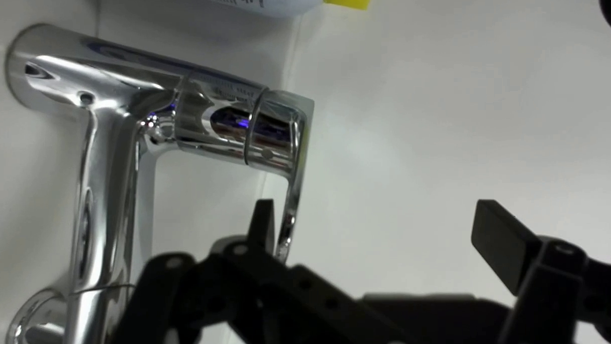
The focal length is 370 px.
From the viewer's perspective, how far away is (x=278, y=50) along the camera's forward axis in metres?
0.279

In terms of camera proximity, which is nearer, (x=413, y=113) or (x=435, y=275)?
(x=413, y=113)

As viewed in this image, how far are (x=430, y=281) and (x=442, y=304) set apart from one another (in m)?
0.258

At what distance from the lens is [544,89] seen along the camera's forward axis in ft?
0.903

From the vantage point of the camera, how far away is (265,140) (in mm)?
218

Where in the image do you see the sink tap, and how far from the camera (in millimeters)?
[125, 95], 222 millimeters

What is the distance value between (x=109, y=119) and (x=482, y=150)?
10.53 inches

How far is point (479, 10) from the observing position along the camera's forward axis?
26.6cm

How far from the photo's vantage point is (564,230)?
305 mm

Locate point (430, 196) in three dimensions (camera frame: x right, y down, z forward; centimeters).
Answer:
(10.4, 2.0, 30.9)

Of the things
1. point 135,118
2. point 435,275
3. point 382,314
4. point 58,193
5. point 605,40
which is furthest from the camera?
point 435,275

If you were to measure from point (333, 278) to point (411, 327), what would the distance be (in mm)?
266

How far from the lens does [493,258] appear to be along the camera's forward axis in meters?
0.144

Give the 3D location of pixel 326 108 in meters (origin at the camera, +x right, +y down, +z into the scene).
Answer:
(0.017, -0.051, 0.298)

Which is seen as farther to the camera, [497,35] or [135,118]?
[497,35]

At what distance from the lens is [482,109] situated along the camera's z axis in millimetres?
285

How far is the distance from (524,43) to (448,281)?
20.3cm

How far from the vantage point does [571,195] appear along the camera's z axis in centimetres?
29.6
